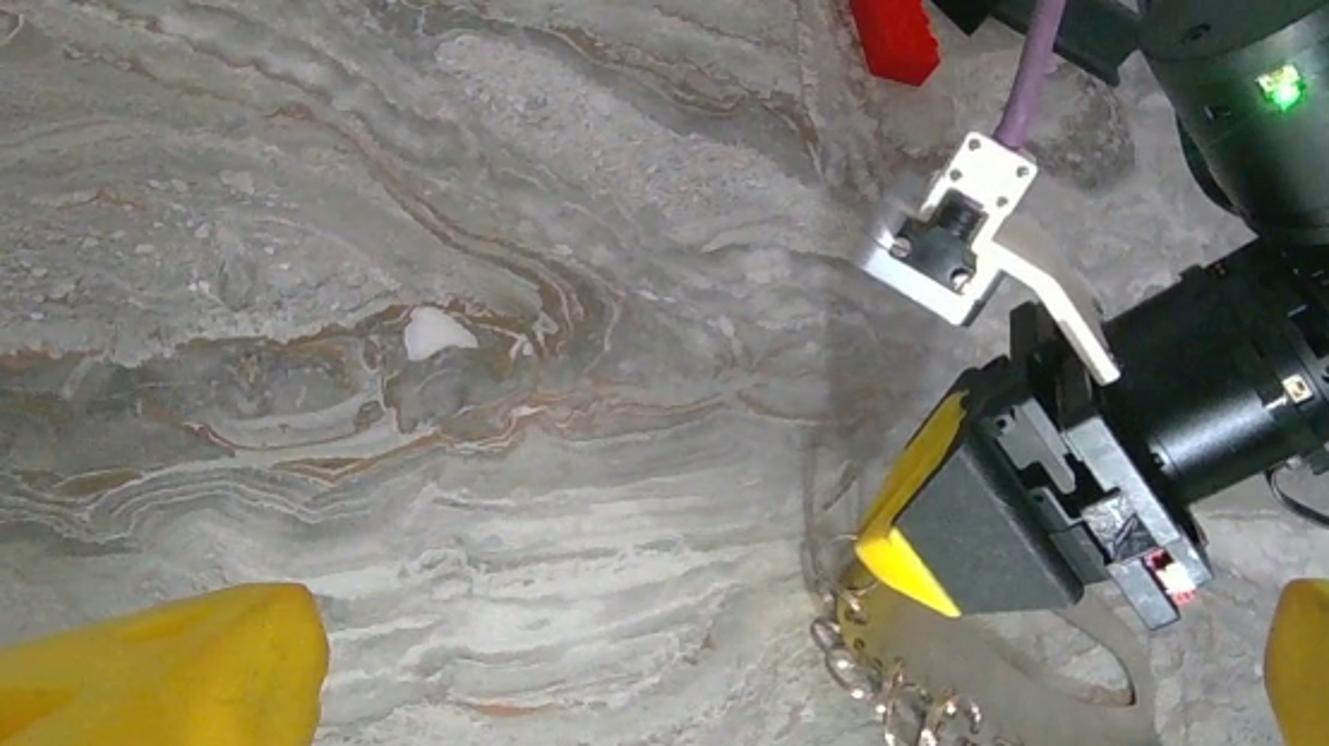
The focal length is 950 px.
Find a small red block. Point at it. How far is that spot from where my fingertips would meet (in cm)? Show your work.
Where the fingertips would meet: at (792, 638), depth ≈ 9.3 cm
Small red block: at (898, 37), depth ≈ 47.1 cm
Ahead = object depth - fingertip depth = 47.1 - 9.3 = 37.8 cm
Right of the fingertips ≈ 5.8 cm
Down from the fingertips ≈ -15.9 cm
Total distance = √(ahead² + right² + down²) = √(37.8² + 5.8² + (-15.9)²) = 41.4 cm
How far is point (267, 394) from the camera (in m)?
0.260
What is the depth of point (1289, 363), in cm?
23.6
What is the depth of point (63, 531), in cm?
22.3
